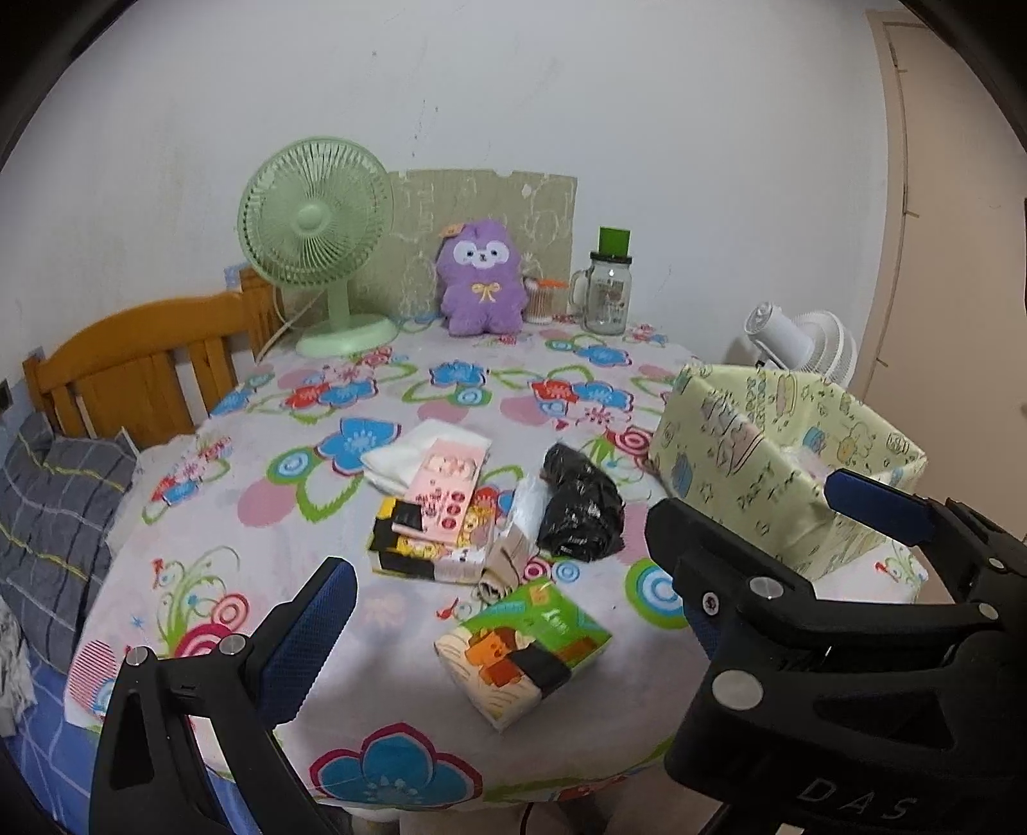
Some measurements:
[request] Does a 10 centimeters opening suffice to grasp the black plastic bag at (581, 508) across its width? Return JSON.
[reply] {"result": true}
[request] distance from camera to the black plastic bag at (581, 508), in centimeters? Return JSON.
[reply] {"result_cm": 24.8}
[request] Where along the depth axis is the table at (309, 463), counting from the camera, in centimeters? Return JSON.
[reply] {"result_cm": 31.4}
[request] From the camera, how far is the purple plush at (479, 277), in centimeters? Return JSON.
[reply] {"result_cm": 57.6}
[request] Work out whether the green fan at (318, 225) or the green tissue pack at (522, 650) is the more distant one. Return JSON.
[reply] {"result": "green fan"}
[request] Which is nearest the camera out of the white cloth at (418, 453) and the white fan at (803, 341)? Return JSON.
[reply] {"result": "white cloth"}
